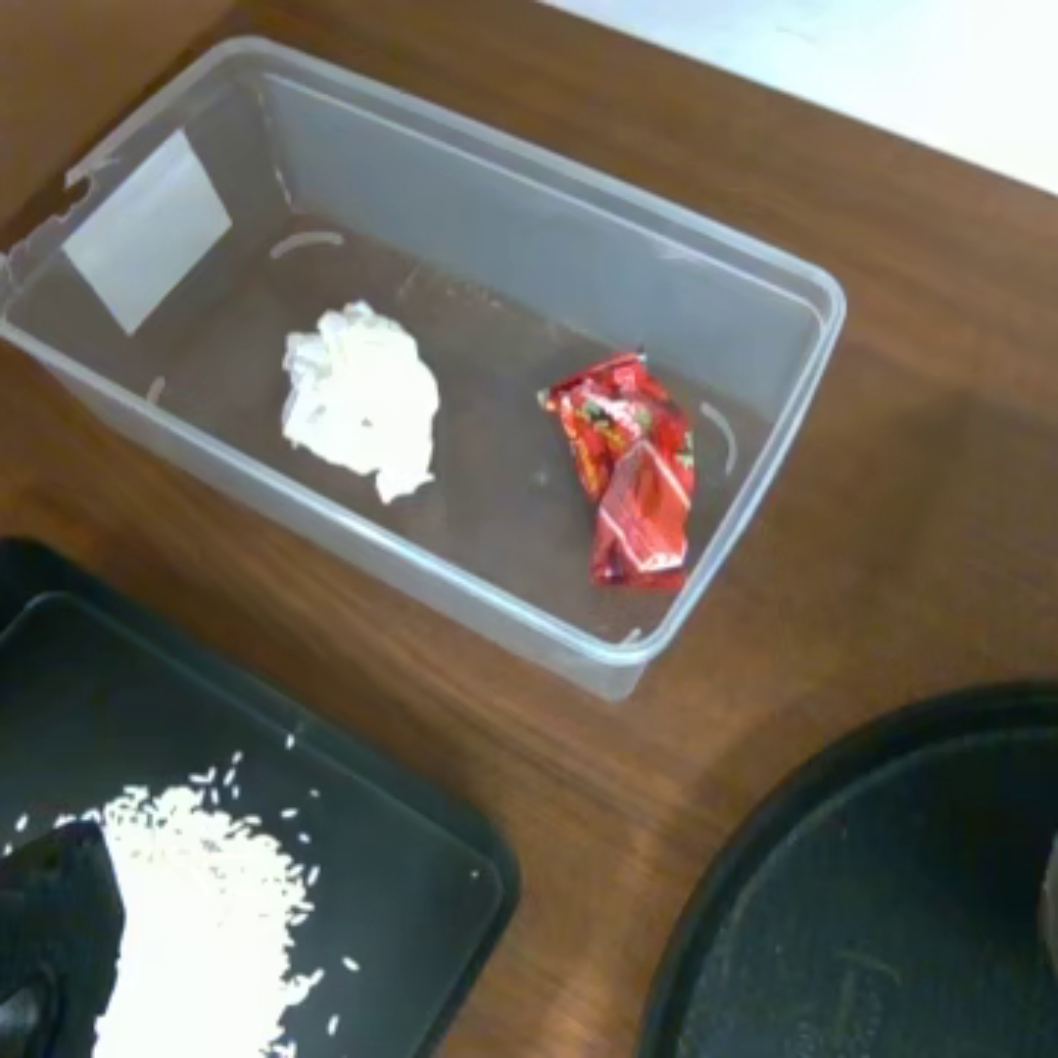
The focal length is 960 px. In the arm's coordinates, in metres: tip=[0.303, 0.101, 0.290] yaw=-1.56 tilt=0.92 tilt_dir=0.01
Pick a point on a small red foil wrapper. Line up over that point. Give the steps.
Small red foil wrapper: pixel (624, 421)
Going straight down, the gripper lands at: (589, 967)
Gap right in the image ≈ 0.014 m
Gap up in the image ≈ 0.222 m
Image right, in the arm's axes = (cos(yaw), sin(yaw)) = (cos(-1.56), sin(-1.56)) = (0.011, -1.000)
Image up, in the arm's axes = (-sin(yaw), cos(yaw)) = (1.000, 0.011)
Move = gap right · image right + gap up · image up = 0.014 · (0.011, -1.000) + 0.222 · (1.000, 0.011) = (0.222, -0.012) m
New position = tip + move = (0.303, 0.101) + (0.222, -0.012) = (0.525, 0.089) m
Length of the move = √(0.222² + (-0.012)²) = 0.222 m
Lined up already (within 0.02 m)? 0.222 ≥ 0.02, so no
